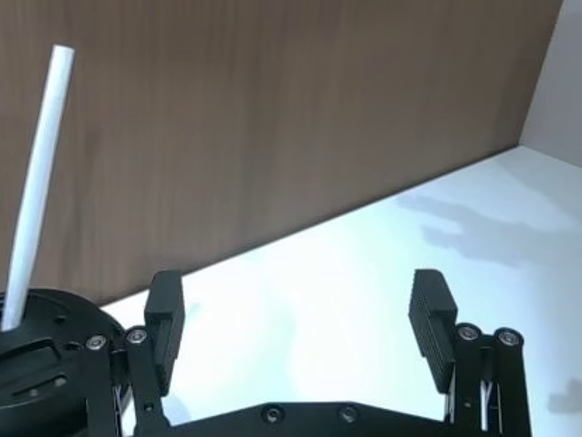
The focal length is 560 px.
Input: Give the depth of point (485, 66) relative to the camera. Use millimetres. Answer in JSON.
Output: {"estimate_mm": 660}
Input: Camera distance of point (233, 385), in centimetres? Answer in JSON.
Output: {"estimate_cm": 32.9}
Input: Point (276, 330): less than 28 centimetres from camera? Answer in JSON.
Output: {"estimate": false}
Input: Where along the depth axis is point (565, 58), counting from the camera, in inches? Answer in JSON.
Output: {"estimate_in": 30.0}
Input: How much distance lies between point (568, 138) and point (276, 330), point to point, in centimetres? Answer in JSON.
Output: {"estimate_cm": 60.8}
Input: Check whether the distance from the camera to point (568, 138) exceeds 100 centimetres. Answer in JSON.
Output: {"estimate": false}
